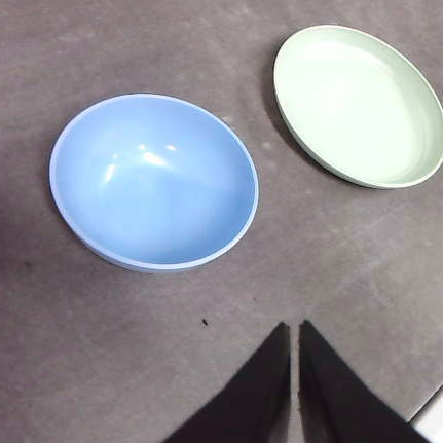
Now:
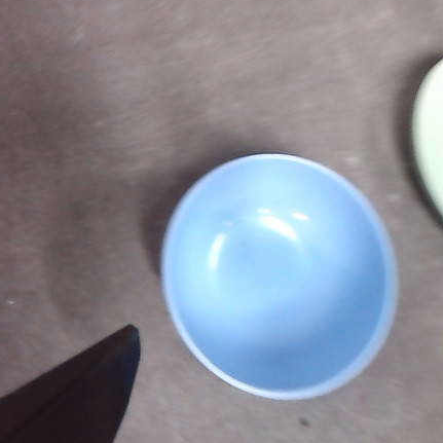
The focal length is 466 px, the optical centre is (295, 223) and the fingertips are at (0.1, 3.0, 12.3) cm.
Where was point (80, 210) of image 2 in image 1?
out of view
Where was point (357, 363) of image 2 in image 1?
[224, 249]
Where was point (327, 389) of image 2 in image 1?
[198, 263]
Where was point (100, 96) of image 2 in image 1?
out of view
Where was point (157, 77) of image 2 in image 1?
[45, 64]
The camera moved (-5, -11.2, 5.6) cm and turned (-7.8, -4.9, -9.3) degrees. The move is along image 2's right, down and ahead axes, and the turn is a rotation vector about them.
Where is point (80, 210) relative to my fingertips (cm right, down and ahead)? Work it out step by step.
Match in image 1: out of view, so can't triangulate
Depth ≈ 28.5 cm
Right of the camera = (x - centre x) · depth / focal length = (80 - 295) · 28.5 / 466 = -13.1 cm
Down from the camera = (y - centre y) · depth / focal length = (210 - 223) · 28.5 / 466 = -0.8 cm
Offset = (right, down, depth) - fingertips = (-13.1, -0.8, 28.5) - (0.1, 3.0, 12.3) = (-13.2, -3.8, 16.2) cm
Is that point where the fingertips would close? no
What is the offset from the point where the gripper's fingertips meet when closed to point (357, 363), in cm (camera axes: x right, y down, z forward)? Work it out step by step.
Match in image 1: (224, 249)
Lens distortion: small
With the camera's turn undone = (224, 249) rotated by (7.8, 4.9, 9.3) degrees = (266, 177)
Shift in y = 177 - 363 = -186 px
Pixels from centre = 177 - 223 = -46 px
Depth = (focal length · move down - pixels from centre · move ahead) / shift = (466 · (-11.2) - (-46) · 5.6) / (-186) = (-5219.2 - (-257.6)) / (-186) = -4961.6 / (-186) = 26.7 cm
Right of the camera = (x - centre x) · depth / focal length = (357 - 295) · 26.7 / 466 = 3.6 cm
Down from the camera = (y - centre y) · depth / focal length = (363 - 223) · 26.7 / 466 = 8.0 cm
Offset = (right, down, depth) - fingertips = (3.6, 8.0, 26.7) - (0.1, 3.0, 12.3) = (3.5, 5.0, 14.4) cm
Is that point where the fingertips would close? no
